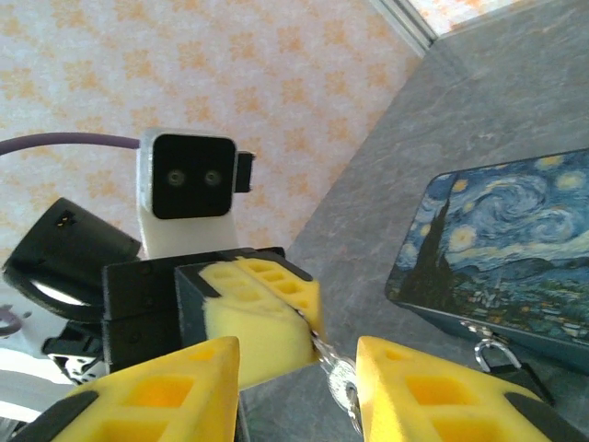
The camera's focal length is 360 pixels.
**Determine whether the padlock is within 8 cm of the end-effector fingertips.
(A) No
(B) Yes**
A

